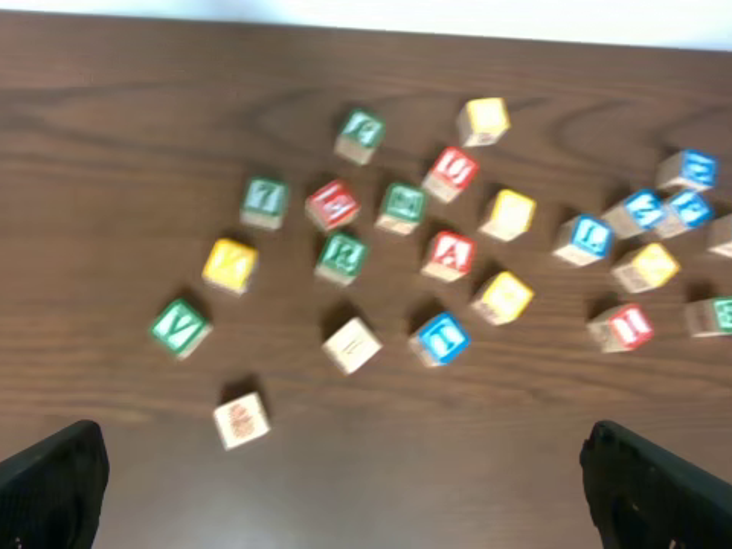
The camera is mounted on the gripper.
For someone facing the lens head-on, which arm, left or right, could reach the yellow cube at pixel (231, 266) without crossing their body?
Right.
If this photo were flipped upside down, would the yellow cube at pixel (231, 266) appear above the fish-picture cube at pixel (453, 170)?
Yes.
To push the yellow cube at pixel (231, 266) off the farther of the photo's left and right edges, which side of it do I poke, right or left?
Left.
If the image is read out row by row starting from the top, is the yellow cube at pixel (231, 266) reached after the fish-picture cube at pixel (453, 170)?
Yes.
